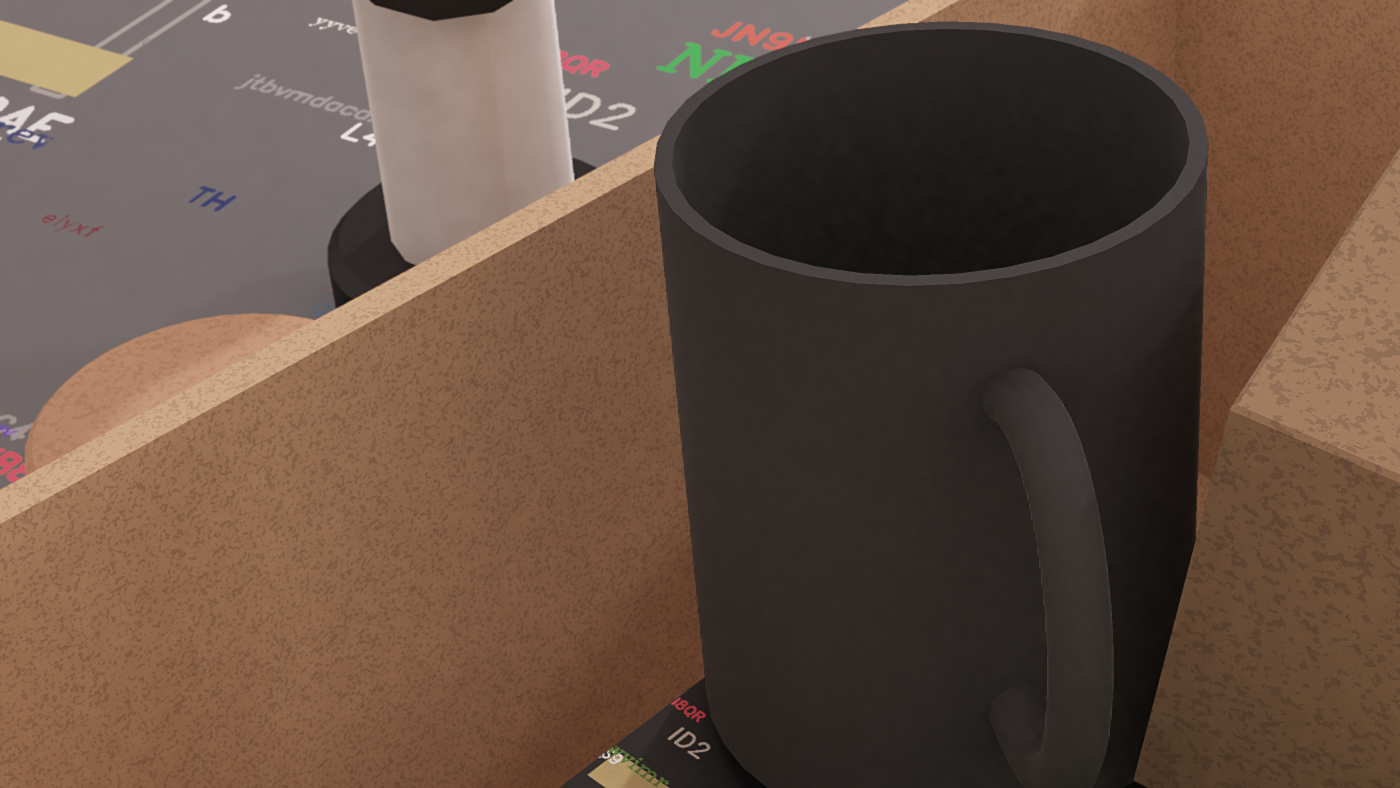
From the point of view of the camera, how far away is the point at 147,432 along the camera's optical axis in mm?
460

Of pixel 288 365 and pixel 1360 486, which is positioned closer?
pixel 1360 486

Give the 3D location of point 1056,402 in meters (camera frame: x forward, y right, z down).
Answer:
(0.395, 0.054, 0.001)

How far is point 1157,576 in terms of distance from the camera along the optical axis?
1.466 ft

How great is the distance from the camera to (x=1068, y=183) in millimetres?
475

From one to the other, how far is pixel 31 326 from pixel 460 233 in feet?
0.502

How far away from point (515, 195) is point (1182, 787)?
33.3 centimetres

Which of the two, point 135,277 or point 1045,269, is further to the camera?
point 135,277

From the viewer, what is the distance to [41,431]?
56.8cm

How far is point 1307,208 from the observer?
0.625 meters

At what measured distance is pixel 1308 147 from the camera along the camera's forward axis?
61.6cm

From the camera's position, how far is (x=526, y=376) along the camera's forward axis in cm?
51.8

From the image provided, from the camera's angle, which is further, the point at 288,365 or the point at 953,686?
the point at 288,365

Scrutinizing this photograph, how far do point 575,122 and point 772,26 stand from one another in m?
0.088

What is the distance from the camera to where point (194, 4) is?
960 millimetres

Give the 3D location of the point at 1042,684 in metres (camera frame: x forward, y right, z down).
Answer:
(0.442, 0.057, 0.049)

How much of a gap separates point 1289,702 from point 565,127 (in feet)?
1.210

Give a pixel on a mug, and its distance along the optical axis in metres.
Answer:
(932, 398), 0.408 metres
